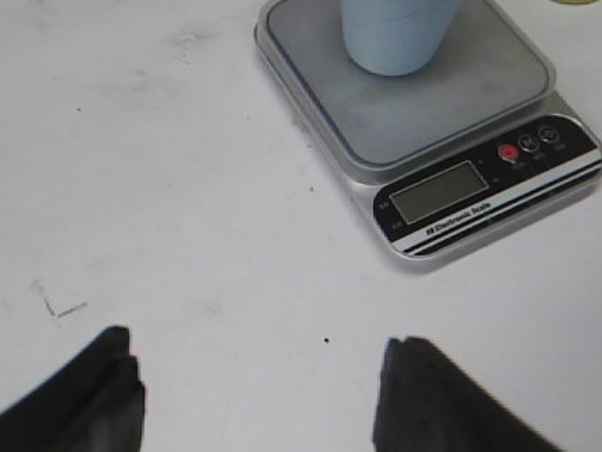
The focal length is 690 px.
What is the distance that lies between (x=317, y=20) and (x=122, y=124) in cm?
14.2

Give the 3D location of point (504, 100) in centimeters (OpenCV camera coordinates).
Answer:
(11.9, -7.4, 41.2)

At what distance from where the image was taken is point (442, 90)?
0.41m

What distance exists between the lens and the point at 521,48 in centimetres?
42.9

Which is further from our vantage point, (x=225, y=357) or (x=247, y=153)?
(x=247, y=153)

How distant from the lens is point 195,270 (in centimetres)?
39.6

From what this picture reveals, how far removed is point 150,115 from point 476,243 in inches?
8.67

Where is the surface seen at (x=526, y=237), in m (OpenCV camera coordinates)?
(0.131, 0.007, 0.408)

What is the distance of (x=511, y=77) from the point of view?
0.42 meters

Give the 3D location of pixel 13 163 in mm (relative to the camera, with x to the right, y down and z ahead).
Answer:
(-181, -39, 428)

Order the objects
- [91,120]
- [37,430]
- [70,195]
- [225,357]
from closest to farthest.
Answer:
[37,430] < [225,357] < [70,195] < [91,120]

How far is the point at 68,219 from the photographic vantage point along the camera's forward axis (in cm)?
41.0

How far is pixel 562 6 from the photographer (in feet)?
1.62

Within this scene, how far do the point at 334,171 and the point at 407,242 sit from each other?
0.07 metres

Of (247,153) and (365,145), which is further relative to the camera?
(247,153)

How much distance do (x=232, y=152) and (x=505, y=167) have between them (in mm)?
165

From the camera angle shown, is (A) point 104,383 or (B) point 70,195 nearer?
(A) point 104,383

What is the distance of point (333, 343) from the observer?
376 mm

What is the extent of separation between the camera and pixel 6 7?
1.608ft

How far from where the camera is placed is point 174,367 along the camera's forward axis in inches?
14.52

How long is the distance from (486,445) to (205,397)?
0.29m

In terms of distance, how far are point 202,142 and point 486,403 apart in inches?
14.25

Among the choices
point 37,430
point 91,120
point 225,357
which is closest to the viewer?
point 37,430
